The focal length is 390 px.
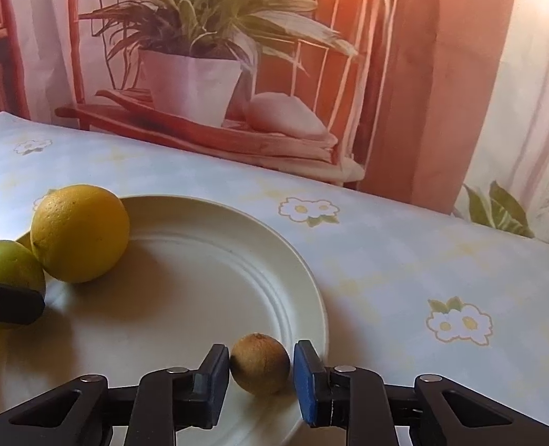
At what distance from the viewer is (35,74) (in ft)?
1.698

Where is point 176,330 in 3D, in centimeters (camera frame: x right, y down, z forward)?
(-5.1, 5.6, 19.6)

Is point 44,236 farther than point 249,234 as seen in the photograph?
No

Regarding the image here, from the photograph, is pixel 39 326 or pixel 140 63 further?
pixel 140 63

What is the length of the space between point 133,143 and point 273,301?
267 mm

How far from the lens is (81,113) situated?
54.1 cm

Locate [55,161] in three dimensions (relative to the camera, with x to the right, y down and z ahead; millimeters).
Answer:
(-219, -67, 350)

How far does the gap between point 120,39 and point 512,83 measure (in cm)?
45.6

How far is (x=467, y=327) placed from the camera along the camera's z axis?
214 mm

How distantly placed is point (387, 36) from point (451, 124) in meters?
0.111

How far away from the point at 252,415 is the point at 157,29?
432mm

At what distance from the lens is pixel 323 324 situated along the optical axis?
174 millimetres

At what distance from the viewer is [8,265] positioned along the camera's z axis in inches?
6.77

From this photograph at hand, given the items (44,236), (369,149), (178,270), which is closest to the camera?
(44,236)

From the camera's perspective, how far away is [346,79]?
1.248 feet

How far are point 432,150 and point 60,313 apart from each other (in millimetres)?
378

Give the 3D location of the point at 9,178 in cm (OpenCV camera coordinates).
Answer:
(-25.9, -5.0, 32.3)

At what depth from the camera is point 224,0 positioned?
0.369 m

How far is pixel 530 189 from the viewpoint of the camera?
1.220 feet

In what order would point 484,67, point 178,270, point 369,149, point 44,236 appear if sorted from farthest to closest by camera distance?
1. point 369,149
2. point 484,67
3. point 178,270
4. point 44,236

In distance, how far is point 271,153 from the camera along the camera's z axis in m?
0.457

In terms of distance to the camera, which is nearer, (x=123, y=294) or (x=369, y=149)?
(x=123, y=294)

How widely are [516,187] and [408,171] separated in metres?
0.128
